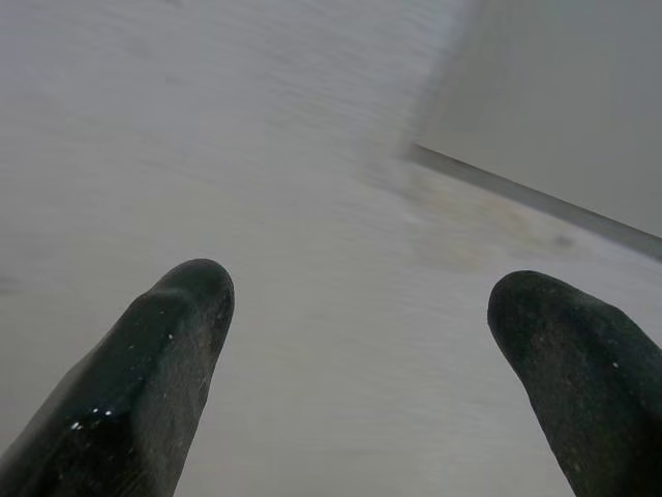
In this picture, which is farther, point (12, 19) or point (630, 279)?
point (630, 279)

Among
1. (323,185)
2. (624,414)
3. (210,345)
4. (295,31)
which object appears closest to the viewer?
(624,414)

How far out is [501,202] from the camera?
217 millimetres

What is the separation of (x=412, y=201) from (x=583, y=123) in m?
0.087

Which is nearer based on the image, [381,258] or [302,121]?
[302,121]

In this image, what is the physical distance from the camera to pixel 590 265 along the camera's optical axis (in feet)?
0.748

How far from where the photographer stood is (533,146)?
7.90 inches

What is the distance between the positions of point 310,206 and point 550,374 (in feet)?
0.540

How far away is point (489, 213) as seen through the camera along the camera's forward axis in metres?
0.220

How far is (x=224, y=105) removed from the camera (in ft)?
0.681

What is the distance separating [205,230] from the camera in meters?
0.238

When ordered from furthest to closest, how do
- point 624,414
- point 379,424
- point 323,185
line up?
1. point 379,424
2. point 323,185
3. point 624,414

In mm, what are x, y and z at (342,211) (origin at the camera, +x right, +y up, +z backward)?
(4, 19, -227)

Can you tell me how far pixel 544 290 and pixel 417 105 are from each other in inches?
5.36

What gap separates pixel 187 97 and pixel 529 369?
193mm

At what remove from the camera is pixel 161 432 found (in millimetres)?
64

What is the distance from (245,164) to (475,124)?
0.382 ft

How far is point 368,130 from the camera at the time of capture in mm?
207

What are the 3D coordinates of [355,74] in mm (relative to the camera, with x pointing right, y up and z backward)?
(10, 81, -196)

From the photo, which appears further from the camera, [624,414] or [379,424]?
[379,424]

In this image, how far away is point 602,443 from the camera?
6.4 centimetres

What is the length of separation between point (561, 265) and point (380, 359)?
0.120 m

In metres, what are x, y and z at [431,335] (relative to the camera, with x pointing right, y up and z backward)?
(0.059, -0.055, -0.256)
